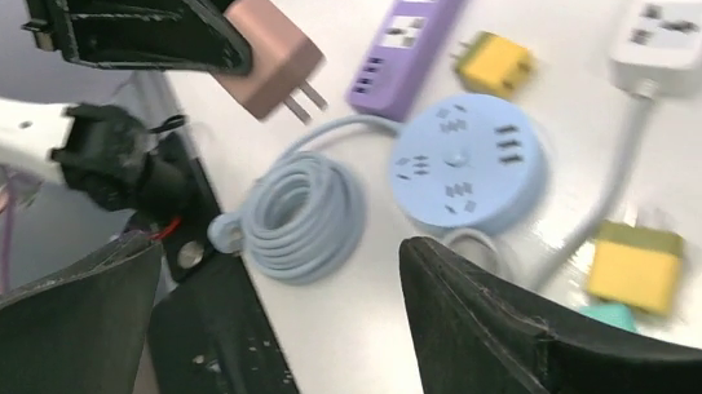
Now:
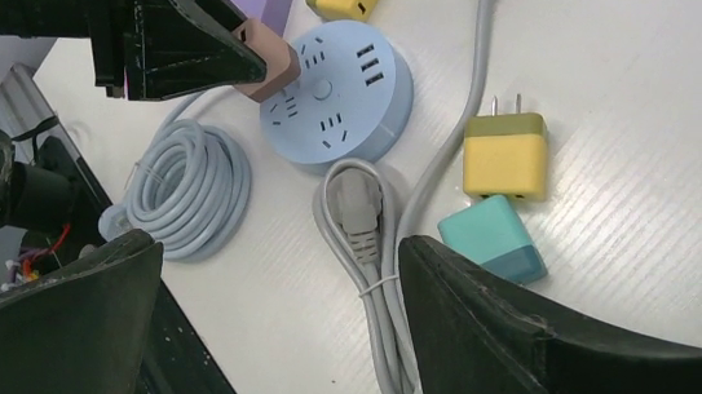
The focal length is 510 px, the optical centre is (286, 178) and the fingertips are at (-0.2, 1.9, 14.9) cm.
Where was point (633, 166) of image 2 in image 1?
out of view
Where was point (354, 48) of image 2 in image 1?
[494, 124]
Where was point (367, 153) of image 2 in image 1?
[490, 228]
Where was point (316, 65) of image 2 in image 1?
[454, 132]
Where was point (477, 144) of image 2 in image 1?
[608, 249]
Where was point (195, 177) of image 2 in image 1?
[315, 209]
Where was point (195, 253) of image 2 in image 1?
[300, 277]
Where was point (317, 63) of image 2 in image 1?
[456, 131]
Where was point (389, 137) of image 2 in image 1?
[514, 218]
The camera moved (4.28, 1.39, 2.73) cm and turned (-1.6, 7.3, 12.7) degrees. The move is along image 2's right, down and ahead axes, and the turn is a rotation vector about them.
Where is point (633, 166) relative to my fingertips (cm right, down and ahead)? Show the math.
Match in image 1: out of view, so can't triangulate
Depth: about 25.8 cm
Right of the camera: about 17.8 cm
Down from the camera: about -0.6 cm
Offset = (right, down, depth) - fingertips = (17.8, -0.6, 25.8) - (-0.2, 1.9, 14.9) = (18.0, -2.5, 10.9) cm
Would the fingertips close on that exact spot? no
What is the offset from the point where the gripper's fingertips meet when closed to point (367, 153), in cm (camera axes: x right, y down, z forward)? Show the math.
Match in image 1: (490, 228)
Lens distortion: small
Corrected for the turn = (490, 228) rotated by (1.6, -7.3, -12.7) degrees = (422, 175)
Shift in x = 422 - 367 = 55 px
Pixels from centre = 422 - 286 = 136 px
Depth = (focal length * move right - pixels from centre * move ahead) / shift = (510 * 4.28 - 136 * 2.73) / 55 = (2182.8 - 371.28) / 55 = 1811.52 / 55 = 32.9 cm
Right of the camera = (x - centre x) * depth / focal length = (367 - 286) * 32.9 / 510 = 5.2 cm
Down from the camera = (y - centre y) * depth / focal length = (153 - 178) * 32.9 / 510 = -1.6 cm
Offset = (right, down, depth) - fingertips = (5.2, -1.6, 32.9) - (-0.2, 1.9, 14.9) = (5.4, -3.5, 18.0) cm
Would the fingertips close on that exact spot? no
